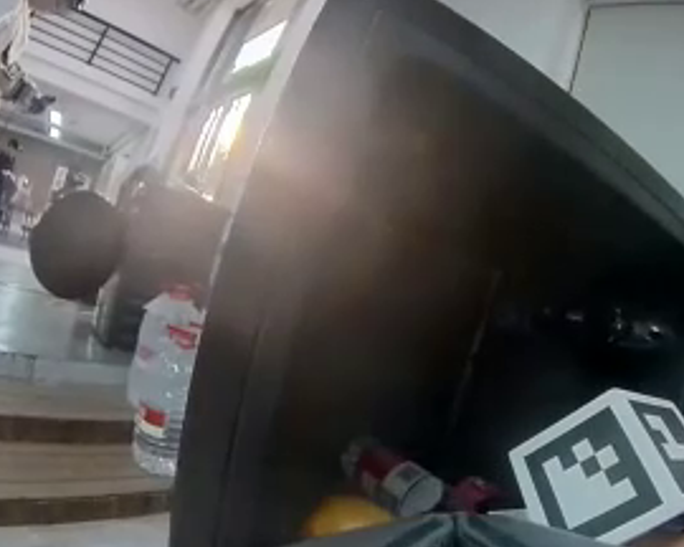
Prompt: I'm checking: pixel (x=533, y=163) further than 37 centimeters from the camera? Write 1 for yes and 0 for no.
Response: 0

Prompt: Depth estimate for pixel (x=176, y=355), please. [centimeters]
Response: 141.2 centimeters

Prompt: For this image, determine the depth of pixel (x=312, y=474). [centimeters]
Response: 47.6 centimeters

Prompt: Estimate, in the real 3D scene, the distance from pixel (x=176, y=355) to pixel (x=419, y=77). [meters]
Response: 1.450 meters

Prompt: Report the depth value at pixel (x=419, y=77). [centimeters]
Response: 17.5 centimeters

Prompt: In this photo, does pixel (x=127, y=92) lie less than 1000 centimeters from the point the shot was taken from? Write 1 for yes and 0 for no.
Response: 1

